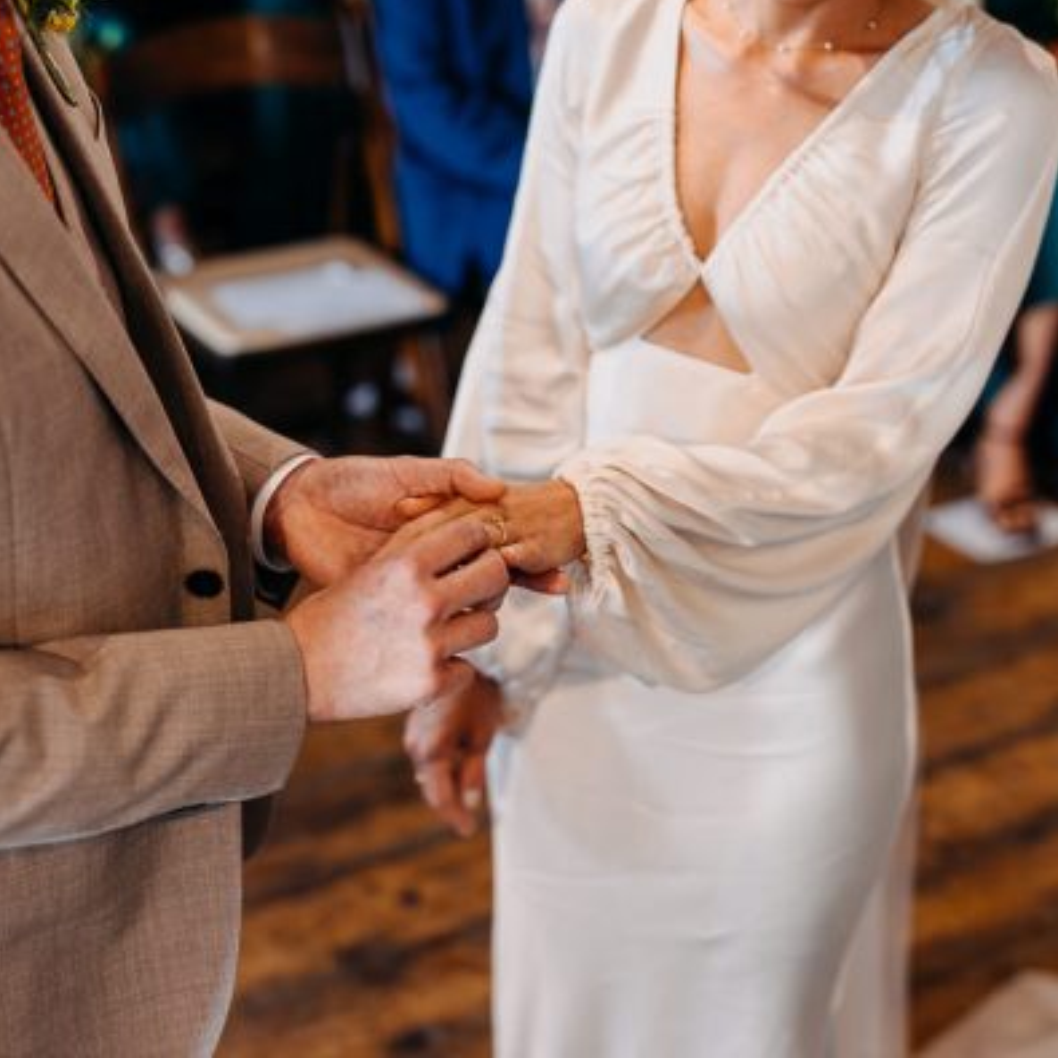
Input: depth check: the chair back slat seen at (x=231, y=60) beyond the suit jacket lapel seen at (x=143, y=290)? True or false?
Output: true
Input: quick check: the long puffed sleeve seen at (x=839, y=440) or the surface at (x=20, y=759) closer to cam?
Output: the surface at (x=20, y=759)
Input: How much more remote from the camera is the surface at (x=448, y=14) than the suit jacket sleeve seen at (x=253, y=445)?
Output: 169 centimeters
Input: Where along the depth axis is the surface at (x=1000, y=229), counting from the camera?
Output: 195 centimeters
Input: Distance of the surface at (x=705, y=657) from the lens?
Output: 201 centimeters
